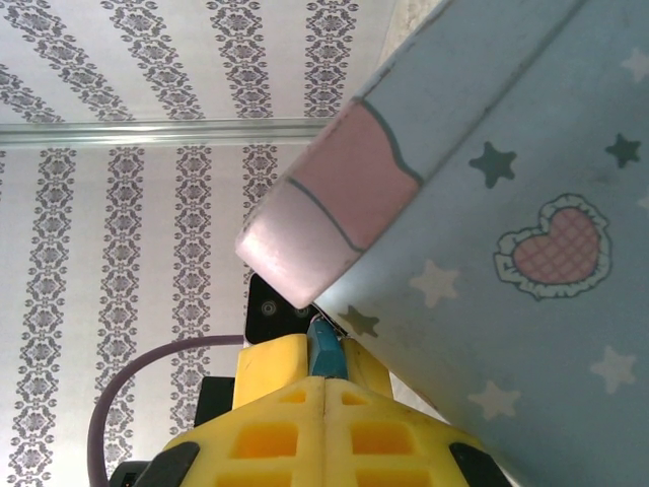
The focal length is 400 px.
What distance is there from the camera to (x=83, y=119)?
77.0 cm

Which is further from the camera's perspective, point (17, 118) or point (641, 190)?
point (17, 118)

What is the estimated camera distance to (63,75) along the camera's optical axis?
64.5 cm

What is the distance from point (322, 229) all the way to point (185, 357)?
2.430ft

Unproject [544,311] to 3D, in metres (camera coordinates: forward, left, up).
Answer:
(0.068, -0.037, -0.011)

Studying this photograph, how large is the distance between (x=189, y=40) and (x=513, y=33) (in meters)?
0.632

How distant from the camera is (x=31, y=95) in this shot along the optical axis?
69.0 cm

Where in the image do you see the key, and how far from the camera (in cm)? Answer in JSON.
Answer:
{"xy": [327, 350], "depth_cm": 11.6}

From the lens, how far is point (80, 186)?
30.93 inches

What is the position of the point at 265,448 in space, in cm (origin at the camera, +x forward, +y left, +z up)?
(7.3, 1.1, -3.7)

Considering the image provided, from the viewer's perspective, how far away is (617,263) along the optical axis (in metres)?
0.066

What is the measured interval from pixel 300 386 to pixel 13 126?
3.128ft

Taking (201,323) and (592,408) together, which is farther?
(201,323)

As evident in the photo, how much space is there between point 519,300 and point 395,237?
0.077 ft

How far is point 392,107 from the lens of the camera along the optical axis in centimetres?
6.6

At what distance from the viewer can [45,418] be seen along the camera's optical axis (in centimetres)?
69.9

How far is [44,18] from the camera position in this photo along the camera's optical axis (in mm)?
533
